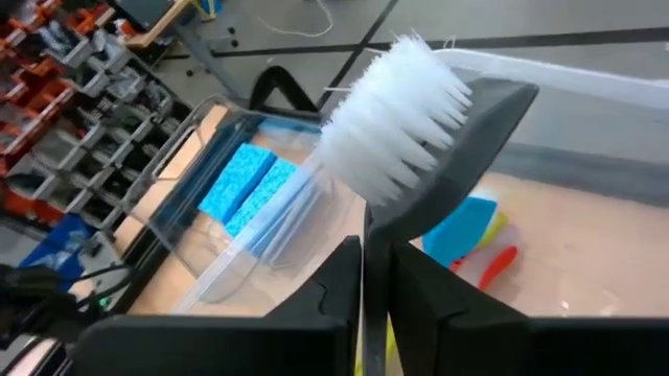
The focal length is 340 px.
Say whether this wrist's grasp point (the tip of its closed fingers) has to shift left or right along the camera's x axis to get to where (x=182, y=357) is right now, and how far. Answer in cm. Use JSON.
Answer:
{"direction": "left", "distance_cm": 2.7}

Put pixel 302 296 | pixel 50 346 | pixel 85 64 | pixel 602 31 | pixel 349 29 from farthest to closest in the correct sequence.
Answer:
pixel 349 29 > pixel 85 64 > pixel 602 31 > pixel 50 346 > pixel 302 296

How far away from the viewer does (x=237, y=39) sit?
10.524 ft

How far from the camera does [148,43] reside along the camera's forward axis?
1.749 metres

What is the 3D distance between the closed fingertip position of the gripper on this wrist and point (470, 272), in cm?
17.2

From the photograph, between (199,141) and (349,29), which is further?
(349,29)

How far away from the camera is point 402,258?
8.6 centimetres

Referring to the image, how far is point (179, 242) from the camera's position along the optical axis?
426mm

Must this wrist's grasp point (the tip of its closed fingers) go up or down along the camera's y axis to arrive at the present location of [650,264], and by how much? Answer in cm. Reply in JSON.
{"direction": "down", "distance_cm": 2.7}

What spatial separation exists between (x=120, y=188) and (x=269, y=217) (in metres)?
1.885

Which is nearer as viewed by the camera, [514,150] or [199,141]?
[514,150]

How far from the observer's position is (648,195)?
0.217 metres

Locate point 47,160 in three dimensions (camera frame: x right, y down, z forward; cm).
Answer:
(-138.2, -14.2, 160.1)

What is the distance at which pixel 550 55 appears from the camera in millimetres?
1376

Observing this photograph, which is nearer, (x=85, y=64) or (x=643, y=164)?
(x=643, y=164)

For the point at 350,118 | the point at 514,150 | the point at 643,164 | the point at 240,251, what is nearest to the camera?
the point at 350,118

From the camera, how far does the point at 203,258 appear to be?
1.328 ft

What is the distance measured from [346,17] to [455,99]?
2602mm

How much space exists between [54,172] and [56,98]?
353 millimetres

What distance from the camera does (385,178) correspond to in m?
0.088

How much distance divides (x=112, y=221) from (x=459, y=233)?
2091 millimetres

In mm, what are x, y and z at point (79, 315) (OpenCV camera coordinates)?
(-319, 157, 416)

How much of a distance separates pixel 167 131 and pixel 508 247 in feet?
6.814

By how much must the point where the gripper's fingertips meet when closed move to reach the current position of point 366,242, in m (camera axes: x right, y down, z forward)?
(-0.002, -0.004, -0.018)

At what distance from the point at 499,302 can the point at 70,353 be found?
0.553m

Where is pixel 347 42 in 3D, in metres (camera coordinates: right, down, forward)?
(0.073, -0.961, 2.194)

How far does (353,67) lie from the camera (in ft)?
6.578
